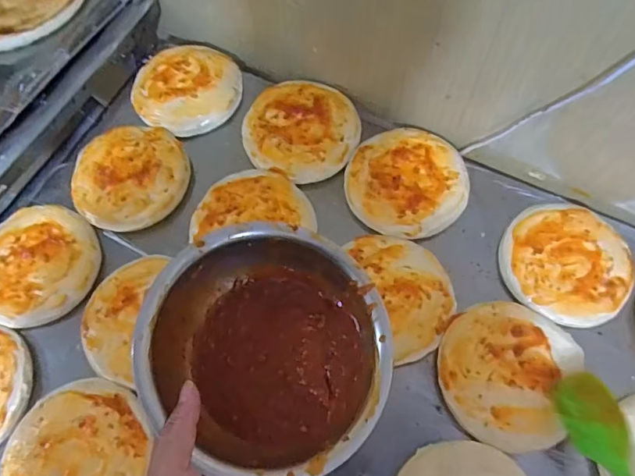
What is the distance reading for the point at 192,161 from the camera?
25.94 inches

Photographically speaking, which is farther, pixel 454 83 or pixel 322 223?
pixel 322 223

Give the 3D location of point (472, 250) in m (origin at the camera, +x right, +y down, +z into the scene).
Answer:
(0.188, 0.015, 0.592)

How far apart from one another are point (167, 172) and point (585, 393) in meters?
0.528

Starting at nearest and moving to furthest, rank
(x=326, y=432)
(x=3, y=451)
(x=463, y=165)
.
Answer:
(x=326, y=432) < (x=3, y=451) < (x=463, y=165)

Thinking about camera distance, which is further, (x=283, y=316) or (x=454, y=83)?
(x=454, y=83)

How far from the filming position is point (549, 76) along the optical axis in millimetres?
484

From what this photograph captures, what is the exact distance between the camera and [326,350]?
0.424m

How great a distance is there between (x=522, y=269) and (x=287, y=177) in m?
0.300

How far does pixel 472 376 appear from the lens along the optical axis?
51.9cm

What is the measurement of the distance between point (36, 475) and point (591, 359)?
1.945 feet

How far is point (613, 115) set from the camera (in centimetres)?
49.0

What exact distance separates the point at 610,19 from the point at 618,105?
102mm

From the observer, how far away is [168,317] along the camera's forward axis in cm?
38.1

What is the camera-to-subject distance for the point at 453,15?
0.491m

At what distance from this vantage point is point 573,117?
0.512 meters

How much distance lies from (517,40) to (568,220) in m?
0.230

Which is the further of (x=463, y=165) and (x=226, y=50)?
(x=226, y=50)

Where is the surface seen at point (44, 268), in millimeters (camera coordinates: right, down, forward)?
(-321, 35, 577)

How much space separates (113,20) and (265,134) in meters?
0.271

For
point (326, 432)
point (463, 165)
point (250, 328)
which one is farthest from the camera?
point (463, 165)

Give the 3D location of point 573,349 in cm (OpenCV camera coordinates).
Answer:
(27.8, 12.2, 53.1)

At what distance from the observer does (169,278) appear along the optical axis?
0.368m
